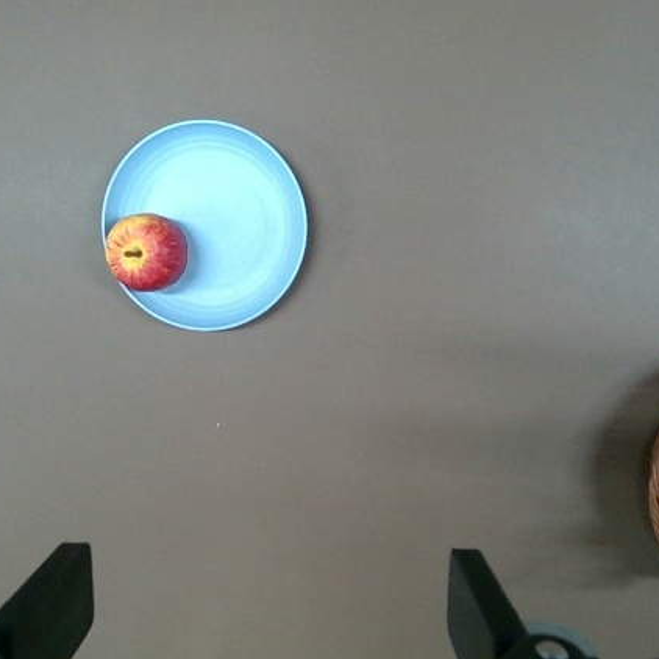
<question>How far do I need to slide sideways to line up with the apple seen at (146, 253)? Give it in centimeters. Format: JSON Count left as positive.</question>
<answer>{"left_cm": 14.0}</answer>
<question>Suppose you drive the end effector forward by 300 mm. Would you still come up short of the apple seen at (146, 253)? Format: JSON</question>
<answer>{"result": true}</answer>
